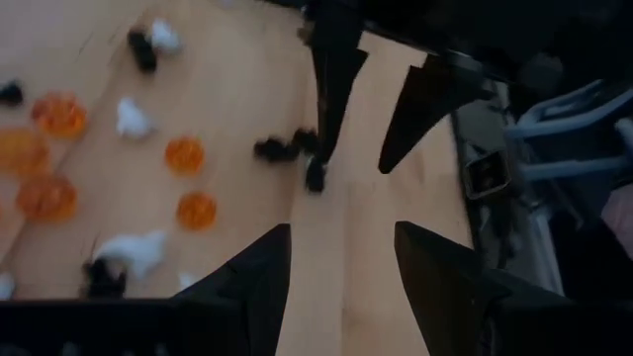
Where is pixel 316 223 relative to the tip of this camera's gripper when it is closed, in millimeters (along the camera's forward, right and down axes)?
(128, -12, 13)

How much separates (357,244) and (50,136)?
206 millimetres

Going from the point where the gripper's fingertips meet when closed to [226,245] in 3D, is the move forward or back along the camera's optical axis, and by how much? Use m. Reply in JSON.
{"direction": "forward", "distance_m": 0.089}

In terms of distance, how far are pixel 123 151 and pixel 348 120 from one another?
0.616ft

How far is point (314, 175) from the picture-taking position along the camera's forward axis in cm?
24.3

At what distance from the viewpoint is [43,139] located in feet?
0.546

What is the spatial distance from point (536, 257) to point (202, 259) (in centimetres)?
166.8

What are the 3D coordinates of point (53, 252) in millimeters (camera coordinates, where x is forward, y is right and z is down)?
(156, -130, 35)

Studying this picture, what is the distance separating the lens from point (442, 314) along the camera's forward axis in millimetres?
69

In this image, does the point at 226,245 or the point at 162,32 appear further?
the point at 162,32

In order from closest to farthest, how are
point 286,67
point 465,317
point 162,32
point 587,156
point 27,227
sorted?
point 465,317
point 27,227
point 162,32
point 286,67
point 587,156

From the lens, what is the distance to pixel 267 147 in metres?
0.236

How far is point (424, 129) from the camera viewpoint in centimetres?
19.8

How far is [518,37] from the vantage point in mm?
127

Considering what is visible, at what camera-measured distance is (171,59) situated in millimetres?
234

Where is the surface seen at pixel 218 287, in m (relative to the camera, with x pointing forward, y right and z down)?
(0.061, -0.019, 0.020)

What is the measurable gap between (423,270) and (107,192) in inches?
6.90

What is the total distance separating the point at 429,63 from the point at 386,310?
0.175 metres

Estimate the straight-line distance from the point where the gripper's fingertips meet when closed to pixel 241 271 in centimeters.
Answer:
5.0

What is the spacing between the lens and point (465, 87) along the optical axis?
0.176 m

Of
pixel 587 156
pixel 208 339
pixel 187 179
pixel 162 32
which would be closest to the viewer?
pixel 208 339

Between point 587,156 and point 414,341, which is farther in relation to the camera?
point 587,156

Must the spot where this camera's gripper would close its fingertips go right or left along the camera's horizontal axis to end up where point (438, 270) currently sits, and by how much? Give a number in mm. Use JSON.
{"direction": "right", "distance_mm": 18}

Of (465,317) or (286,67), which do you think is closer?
(465,317)

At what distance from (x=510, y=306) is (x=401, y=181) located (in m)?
0.256

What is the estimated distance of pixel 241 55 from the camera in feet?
0.885

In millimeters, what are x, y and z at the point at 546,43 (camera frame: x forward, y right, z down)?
(125, 90, -54)
